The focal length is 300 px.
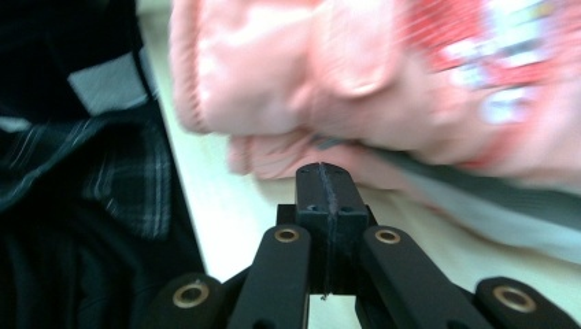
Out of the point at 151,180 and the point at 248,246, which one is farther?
the point at 151,180

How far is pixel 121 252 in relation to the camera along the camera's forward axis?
0.825ft

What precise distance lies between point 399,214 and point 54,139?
1.059 feet

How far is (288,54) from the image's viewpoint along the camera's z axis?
0.322ft

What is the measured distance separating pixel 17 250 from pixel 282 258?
0.27m

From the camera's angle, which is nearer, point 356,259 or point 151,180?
point 356,259

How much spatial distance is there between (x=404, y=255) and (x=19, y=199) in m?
0.31

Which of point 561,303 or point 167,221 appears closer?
point 561,303

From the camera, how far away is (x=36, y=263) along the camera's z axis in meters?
0.23

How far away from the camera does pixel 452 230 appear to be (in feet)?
0.43

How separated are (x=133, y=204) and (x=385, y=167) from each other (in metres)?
0.24

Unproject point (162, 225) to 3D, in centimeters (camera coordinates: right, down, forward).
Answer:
(-11.6, 5.6, 26.9)

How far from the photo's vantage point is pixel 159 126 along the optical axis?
0.30 metres

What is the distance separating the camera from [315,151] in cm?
11.8

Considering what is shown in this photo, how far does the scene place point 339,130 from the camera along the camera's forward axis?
0.09 m

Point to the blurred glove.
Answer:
(356,76)

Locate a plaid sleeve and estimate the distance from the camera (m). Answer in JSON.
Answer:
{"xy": [128, 183], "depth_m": 0.279}

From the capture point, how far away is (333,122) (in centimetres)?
8.9

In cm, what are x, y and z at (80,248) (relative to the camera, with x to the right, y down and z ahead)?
(-17.3, 7.0, 24.4)
